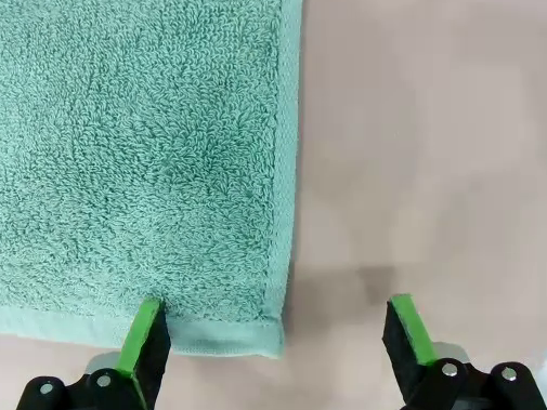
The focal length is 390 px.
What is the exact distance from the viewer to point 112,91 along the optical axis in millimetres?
119

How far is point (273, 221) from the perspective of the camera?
0.14 metres

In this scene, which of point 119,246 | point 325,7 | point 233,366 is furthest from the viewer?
point 233,366

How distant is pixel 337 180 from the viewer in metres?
0.13

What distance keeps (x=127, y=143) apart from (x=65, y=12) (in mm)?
52

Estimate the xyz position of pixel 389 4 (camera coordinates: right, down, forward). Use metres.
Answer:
(0.038, -0.066, 0.114)

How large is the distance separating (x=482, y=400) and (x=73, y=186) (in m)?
0.15

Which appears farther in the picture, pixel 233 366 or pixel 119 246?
pixel 233 366

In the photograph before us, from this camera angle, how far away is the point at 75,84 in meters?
0.12

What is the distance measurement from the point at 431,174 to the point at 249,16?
0.273 feet

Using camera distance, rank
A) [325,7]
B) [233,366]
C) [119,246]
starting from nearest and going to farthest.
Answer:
[325,7] < [119,246] < [233,366]

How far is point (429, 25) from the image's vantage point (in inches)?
4.59

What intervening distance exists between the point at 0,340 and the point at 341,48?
0.20m

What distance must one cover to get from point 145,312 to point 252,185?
5.7 cm

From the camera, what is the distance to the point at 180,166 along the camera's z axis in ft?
0.42

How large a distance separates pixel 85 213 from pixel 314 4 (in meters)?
0.11

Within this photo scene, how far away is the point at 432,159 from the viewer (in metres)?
0.13

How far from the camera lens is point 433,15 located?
0.378ft

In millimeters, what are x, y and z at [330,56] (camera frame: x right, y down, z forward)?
(18, -48, 120)

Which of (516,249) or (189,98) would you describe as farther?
(516,249)

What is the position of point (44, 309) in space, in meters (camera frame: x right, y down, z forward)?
(-0.099, 0.046, 0.147)

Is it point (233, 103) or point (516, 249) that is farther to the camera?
point (516, 249)

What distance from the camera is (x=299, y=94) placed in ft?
0.41
